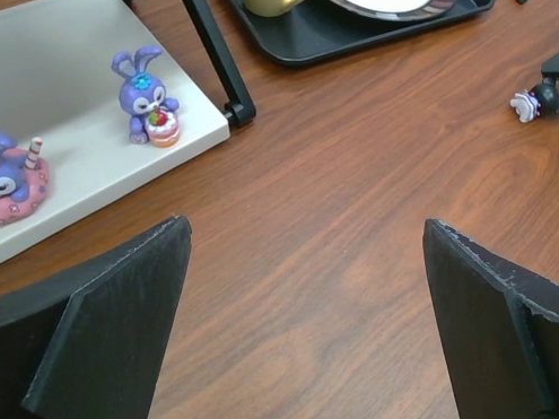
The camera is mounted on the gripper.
> In this wrist-cam shot, is the small figurine at 148,105 on the left or the right side of the fingers?
Confirmed: left.
> depth from camera for the small figurine at 148,105
In centimetres, please. Roughly is fine.
Maybe 35 centimetres.
